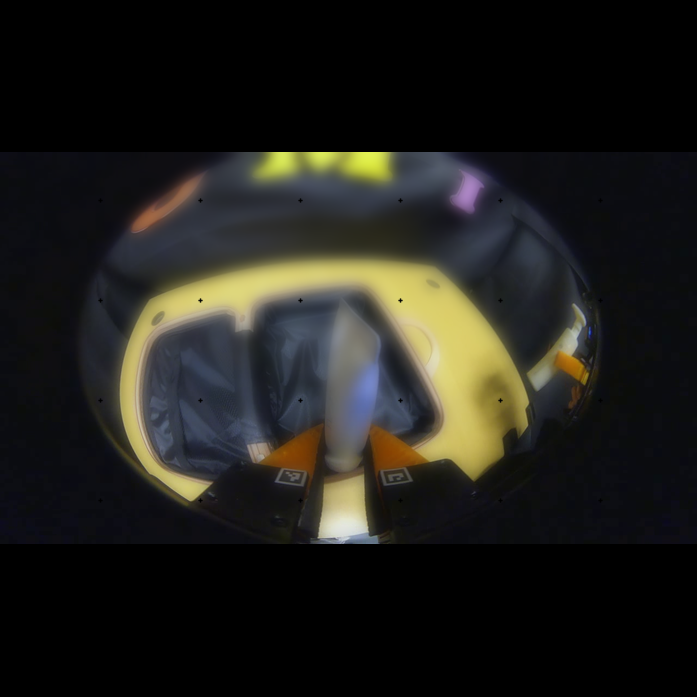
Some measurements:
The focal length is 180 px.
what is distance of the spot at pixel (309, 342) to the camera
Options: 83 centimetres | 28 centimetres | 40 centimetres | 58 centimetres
28 centimetres

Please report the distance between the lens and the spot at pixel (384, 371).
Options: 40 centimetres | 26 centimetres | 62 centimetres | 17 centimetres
26 centimetres

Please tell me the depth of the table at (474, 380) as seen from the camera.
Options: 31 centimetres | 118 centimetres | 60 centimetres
31 centimetres

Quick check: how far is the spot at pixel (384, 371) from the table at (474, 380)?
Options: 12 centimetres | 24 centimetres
24 centimetres

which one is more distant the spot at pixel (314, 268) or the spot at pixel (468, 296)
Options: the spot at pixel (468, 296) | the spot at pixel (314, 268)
the spot at pixel (468, 296)

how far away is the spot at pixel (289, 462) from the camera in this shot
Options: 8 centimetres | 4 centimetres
8 centimetres

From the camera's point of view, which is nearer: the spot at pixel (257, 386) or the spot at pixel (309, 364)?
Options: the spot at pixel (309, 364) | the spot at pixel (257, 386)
the spot at pixel (257, 386)

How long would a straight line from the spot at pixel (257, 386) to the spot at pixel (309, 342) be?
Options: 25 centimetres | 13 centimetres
13 centimetres

